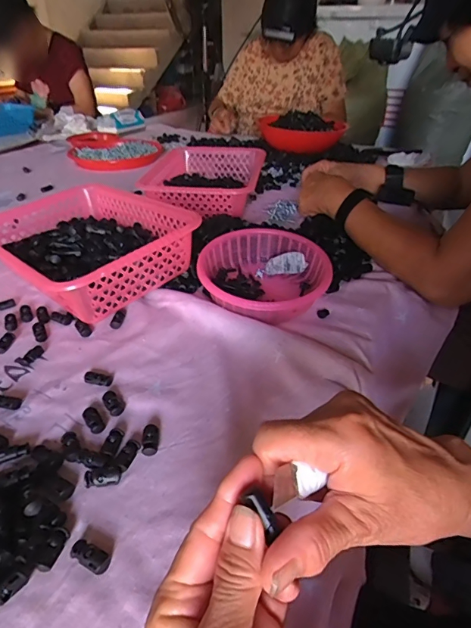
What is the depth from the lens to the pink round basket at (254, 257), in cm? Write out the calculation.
Edges: (196, 275), (333, 275)
Real size across the line of sight: about 18.1 cm
Apparent size = 333 - 196 = 137 px
Focal length: about 430 px
Distance = focal length * real size / apparent size = 430 * 18.1 / 137 = 56.8 cm
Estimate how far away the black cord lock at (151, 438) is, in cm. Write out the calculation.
Edges: (152, 423), (148, 456)
Real size across the line of sight: about 2.9 cm
Apparent size = sqrt((152 - 148)^2 + (456 - 423)^2) = 33 px
Distance = focal length * real size / apparent size = 430 * 2.9 / 33 = 37.8 cm
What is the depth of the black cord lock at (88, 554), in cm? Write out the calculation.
Edges: (73, 544), (108, 568)
Real size across the line of sight: about 2.9 cm
Apparent size = sqrt((108 - 73)^2 + (568 - 544)^2) = 42 px
Distance = focal length * real size / apparent size = 430 * 2.9 / 42 = 29.7 cm
